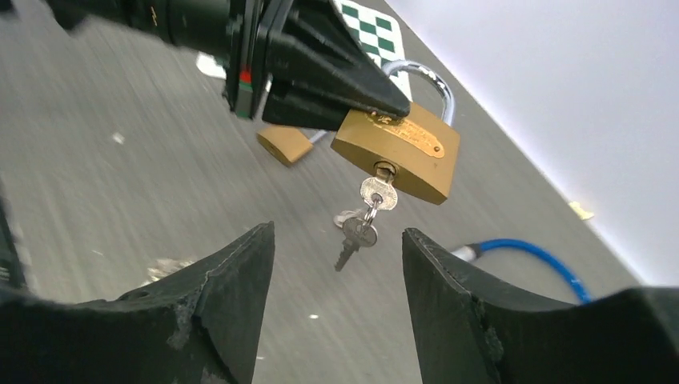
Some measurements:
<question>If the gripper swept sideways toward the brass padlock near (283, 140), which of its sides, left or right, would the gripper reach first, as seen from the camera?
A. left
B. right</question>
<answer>B.</answer>
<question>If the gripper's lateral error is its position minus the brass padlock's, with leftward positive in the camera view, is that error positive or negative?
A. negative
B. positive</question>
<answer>A.</answer>
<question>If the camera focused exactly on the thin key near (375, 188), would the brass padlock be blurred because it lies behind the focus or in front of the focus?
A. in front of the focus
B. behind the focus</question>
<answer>B.</answer>
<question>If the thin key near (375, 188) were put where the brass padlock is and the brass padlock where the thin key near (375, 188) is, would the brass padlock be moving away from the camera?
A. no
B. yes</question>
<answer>A.</answer>
